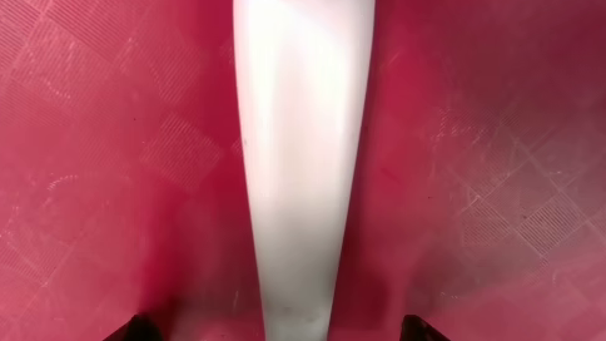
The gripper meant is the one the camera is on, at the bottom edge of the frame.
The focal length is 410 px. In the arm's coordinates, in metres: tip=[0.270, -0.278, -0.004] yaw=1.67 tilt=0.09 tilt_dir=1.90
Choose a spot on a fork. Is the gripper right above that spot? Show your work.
Fork: pixel (298, 192)
Going straight down, the gripper lands at: (276, 337)
Error right in the image ≈ 0.004 m
Error up in the image ≈ 0.039 m
Image right, in the arm's axes = (cos(yaw), sin(yaw)) = (cos(1.67), sin(1.67)) = (-0.099, 0.995)
Image up, in the arm's axes = (-sin(yaw), cos(yaw)) = (-0.995, -0.099)
Move = error right × image right + error up × image up = 0.004 × (-0.099, 0.995) + 0.039 × (-0.995, -0.099) = (-0.039, 0.000) m
New position = tip + move = (0.270, -0.278) + (-0.039, 0.000) = (0.231, -0.278) m
Length of the move = √((-0.039)² + 0.000²) = 0.039 m
Lined up (within 0.02 m)? 0.039 ≥ 0.02, so no
